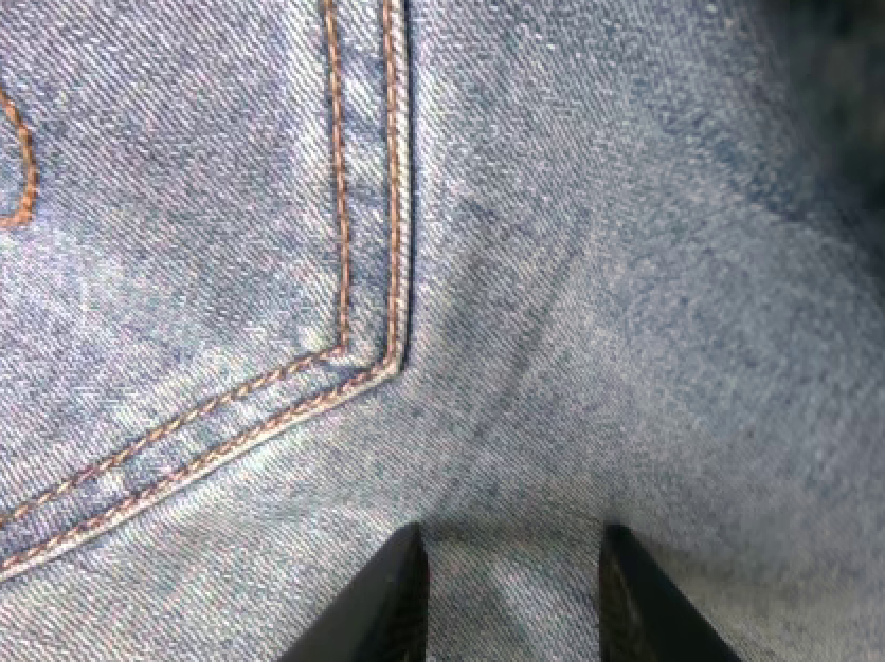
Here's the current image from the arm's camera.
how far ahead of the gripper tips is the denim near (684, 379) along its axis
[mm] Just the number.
12

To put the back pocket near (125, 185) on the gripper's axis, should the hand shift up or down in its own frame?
up

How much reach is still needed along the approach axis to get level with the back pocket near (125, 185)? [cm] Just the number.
2.3

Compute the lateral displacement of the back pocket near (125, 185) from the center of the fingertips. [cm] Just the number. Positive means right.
-5.4

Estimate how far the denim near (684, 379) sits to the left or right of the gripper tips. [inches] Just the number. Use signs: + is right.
+0.9

